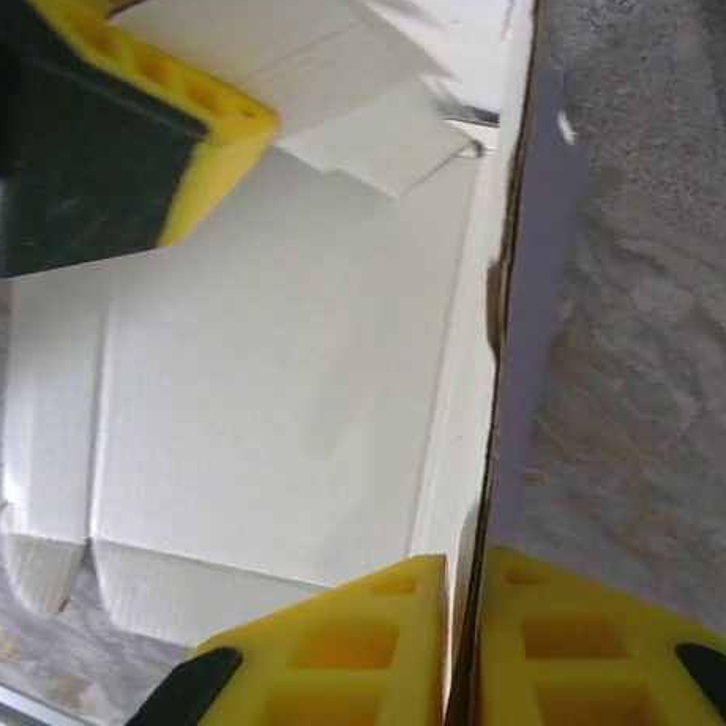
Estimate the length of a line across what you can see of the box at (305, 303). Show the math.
Real size ≈ 22.4 cm
Edges: (14, 287), (553, 317)
Size in the image = √((553 - 14)² + (317 - 287)²) = 540 px
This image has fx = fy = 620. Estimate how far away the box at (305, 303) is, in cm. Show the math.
Distance = focal length × real size / size in the image = 620 × 22.4 / 540 = 25.7 cm
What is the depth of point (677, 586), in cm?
25.6
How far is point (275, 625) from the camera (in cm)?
7.0
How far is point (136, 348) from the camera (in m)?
0.256
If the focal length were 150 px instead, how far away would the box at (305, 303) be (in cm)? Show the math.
Distance = focal length × real size / size in the image = 150 × 22.4 / 540 = 6.2 cm
